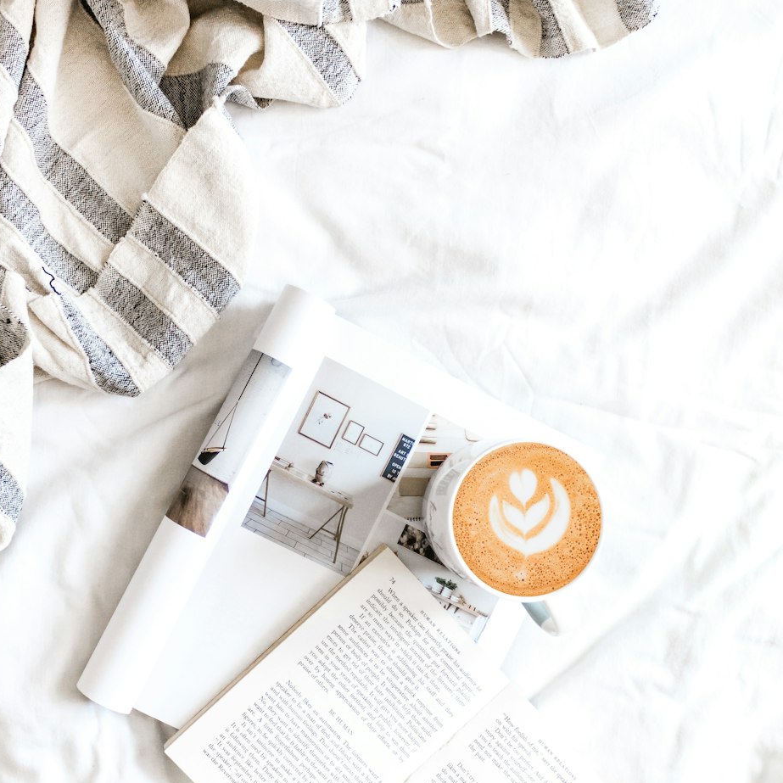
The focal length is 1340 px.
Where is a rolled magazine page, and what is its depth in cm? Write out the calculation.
Location: (209, 496)
Endpoints: (102, 702), (316, 299)
Span in pixels = √((316 − 102)² + (702 − 299)²) = 456 px
Real span ≈ 26.8 cm
Distance = focal length × real span / span in pixels = 1340 × 26.8 / 456 = 78.8 cm
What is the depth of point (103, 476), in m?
0.794
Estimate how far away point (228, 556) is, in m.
0.796
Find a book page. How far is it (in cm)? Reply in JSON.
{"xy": [337, 715], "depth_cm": 79.9}
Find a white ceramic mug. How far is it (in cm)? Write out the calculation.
Location: (447, 535)
Endpoints: (443, 463), (558, 633)
Span in pixels = √((558 − 443)² + (633 − 463)²) = 205 px
Real span ≈ 11.6 cm
Distance = focal length × real span / span in pixels = 1340 × 11.6 / 205 = 75.8 cm
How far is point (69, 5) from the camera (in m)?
0.783
